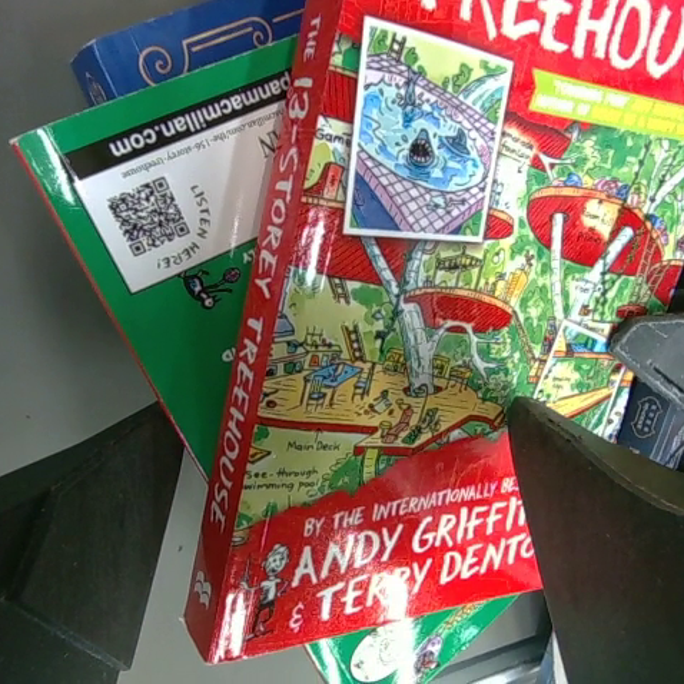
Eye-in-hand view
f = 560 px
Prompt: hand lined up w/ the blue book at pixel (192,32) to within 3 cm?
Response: no

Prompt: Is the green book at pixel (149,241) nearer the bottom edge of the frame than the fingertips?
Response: no

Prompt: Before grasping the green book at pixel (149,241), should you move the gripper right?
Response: no

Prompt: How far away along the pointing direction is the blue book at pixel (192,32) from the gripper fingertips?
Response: 4.6 cm

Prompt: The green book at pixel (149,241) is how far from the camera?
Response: 10.5 cm

